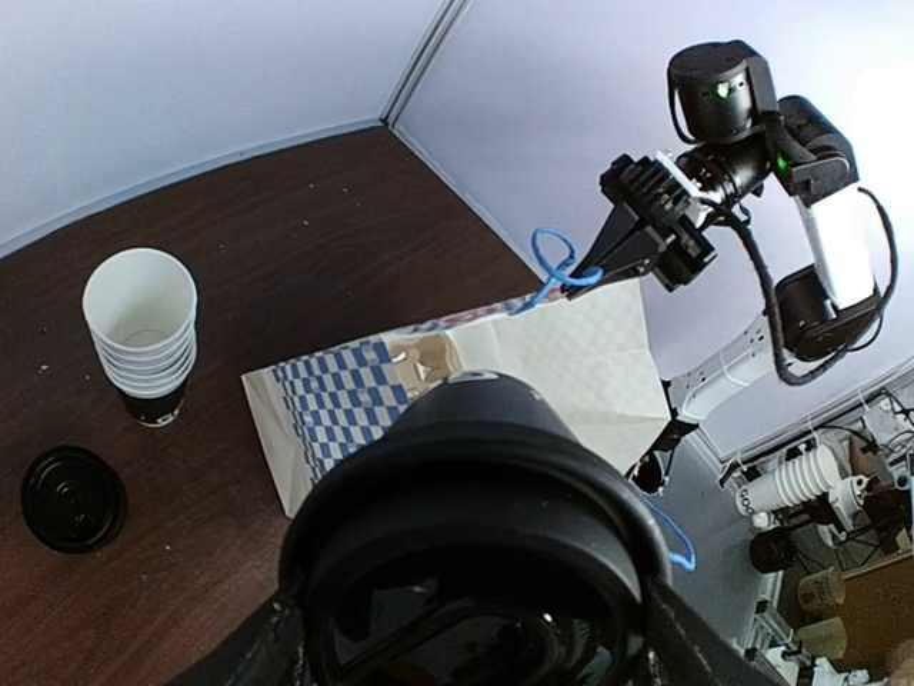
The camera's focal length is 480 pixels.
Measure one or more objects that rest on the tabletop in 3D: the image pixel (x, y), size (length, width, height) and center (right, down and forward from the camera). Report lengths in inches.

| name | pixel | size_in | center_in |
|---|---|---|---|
| paper cup stack | [140, 305] | [3.5, 3.2, 7.6] | [-10.9, 0.6, 14.5] |

